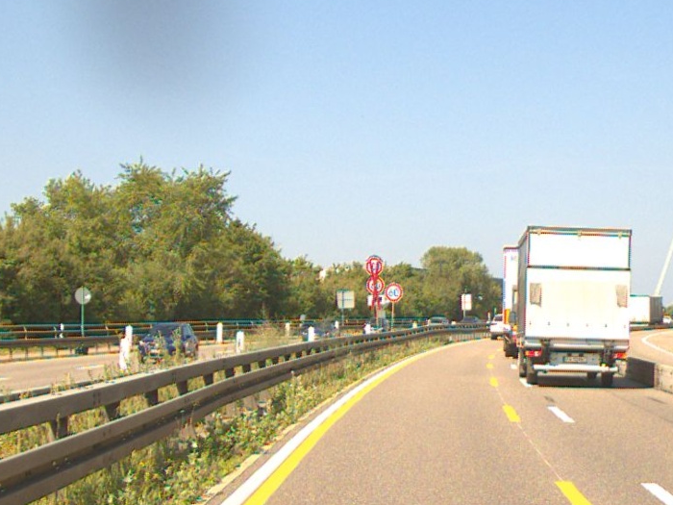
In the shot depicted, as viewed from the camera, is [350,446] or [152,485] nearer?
[152,485]

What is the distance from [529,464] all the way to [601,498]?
3.03 m

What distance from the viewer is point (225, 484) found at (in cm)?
1381

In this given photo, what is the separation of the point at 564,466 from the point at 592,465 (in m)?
0.43

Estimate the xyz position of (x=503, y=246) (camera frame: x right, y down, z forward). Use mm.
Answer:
(6148, -192, 56912)

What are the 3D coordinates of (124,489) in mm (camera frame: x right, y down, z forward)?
(-1560, 1666, 11529)

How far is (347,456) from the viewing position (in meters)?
16.6

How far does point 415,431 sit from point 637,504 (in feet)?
25.7

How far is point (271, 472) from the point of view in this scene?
14840 millimetres

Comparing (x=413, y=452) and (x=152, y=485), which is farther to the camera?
(x=413, y=452)

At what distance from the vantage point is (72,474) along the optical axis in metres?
10.2

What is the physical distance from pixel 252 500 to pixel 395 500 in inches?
46.3

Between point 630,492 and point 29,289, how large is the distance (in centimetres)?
6719

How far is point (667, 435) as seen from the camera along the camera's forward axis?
2011cm

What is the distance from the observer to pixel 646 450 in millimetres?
17645

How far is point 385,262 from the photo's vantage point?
66.6 metres

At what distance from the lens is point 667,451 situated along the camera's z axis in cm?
1755

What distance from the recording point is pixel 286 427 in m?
20.2

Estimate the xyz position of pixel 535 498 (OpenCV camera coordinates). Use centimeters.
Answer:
(167, 196, 1286)

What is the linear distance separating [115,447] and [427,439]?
7593 mm
